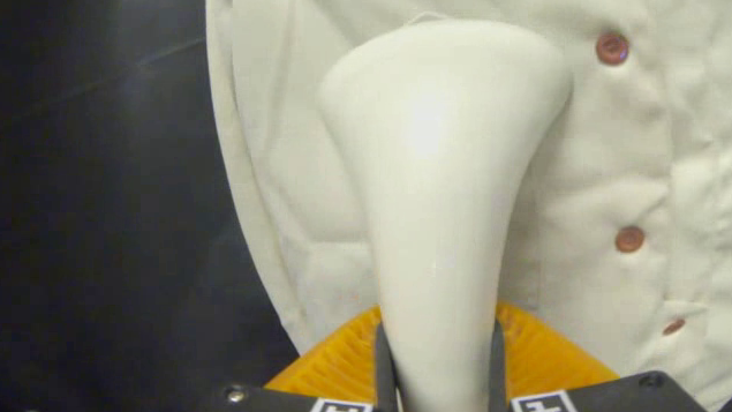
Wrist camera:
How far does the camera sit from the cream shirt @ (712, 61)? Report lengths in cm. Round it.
~9 cm.
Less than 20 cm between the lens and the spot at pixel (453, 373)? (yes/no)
Yes.
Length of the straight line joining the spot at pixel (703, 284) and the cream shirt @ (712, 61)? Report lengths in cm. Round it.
~14 cm.
